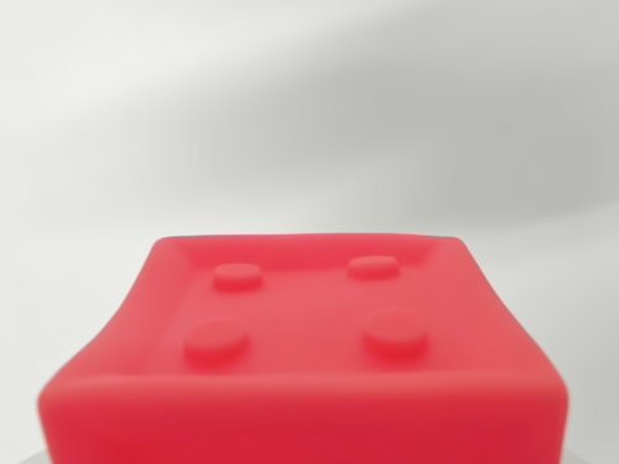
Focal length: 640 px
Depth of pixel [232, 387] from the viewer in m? 0.067
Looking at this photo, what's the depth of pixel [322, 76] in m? 0.226
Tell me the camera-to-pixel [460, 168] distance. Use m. 0.233
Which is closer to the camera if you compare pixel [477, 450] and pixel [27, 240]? pixel [477, 450]
